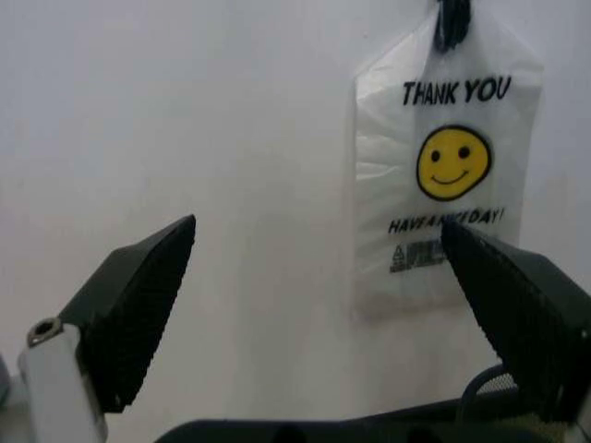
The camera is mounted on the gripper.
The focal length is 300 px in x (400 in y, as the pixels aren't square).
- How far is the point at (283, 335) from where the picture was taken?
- about 50.3 cm
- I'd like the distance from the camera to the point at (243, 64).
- about 40.9 cm
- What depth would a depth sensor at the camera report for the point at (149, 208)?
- about 43.5 cm
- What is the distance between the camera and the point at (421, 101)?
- about 42.3 cm
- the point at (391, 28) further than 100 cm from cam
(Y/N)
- N
